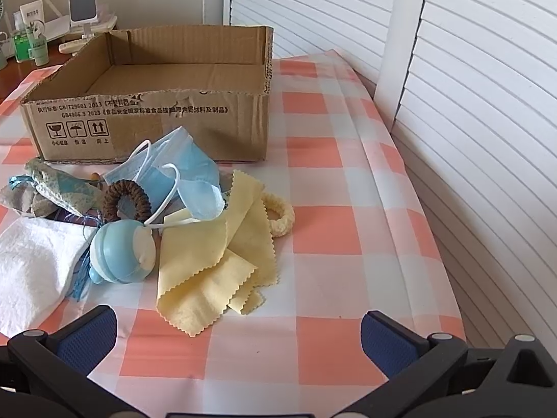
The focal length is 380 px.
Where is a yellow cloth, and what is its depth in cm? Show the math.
Location: (214, 264)
Opposite edges: (191, 224), (257, 305)
Apparent size = √((257 - 191)² + (305 - 224)²) = 104 px
Actual size ≈ 7.7 cm
Depth = focal length · actual size / apparent size = 380 · 7.7 / 104 = 28.1 cm
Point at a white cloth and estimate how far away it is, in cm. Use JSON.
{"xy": [27, 268], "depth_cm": 26.6}
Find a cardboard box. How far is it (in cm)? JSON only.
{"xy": [166, 95], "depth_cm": 32.0}
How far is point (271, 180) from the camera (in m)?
0.359
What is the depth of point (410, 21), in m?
0.395
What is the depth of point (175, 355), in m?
0.228
